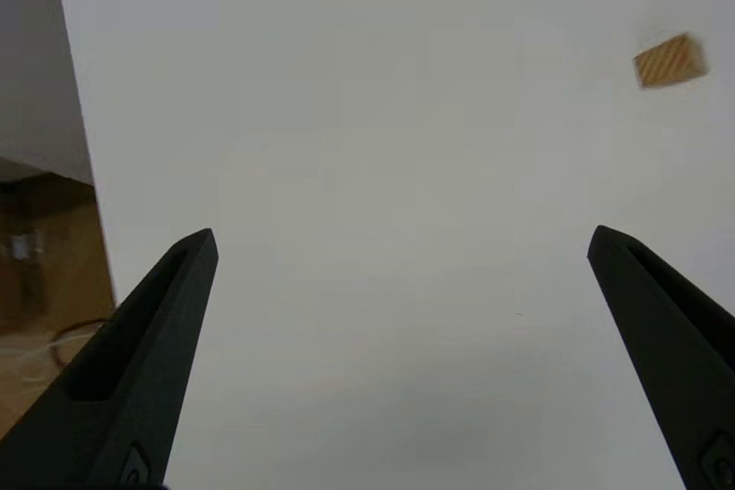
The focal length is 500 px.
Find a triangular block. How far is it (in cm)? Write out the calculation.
Pixel: (670, 60)
Edge pixels: (662, 42), (676, 83)
Size in the image = sqrt((676 - 662)^2 + (83 - 42)^2) = 43 px
True size ≈ 3.0 cm
Depth = focal length * true size / size in the image = 500 * 3.0 / 43 = 34.9 cm
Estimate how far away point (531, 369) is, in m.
0.355
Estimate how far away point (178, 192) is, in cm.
38.9
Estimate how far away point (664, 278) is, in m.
0.099
